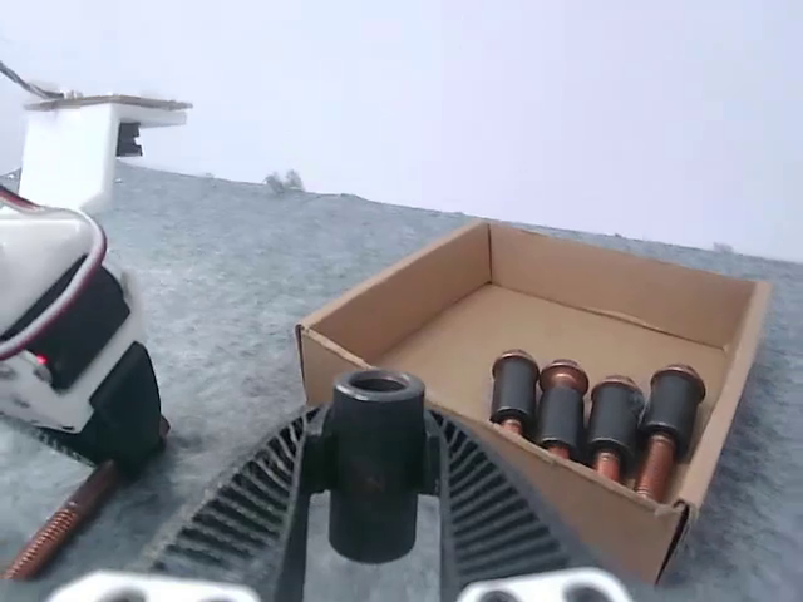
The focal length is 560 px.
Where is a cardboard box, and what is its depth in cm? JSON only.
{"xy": [492, 289], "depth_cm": 34.5}
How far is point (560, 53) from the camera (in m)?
0.40
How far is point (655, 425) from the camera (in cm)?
21.8
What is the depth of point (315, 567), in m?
0.18
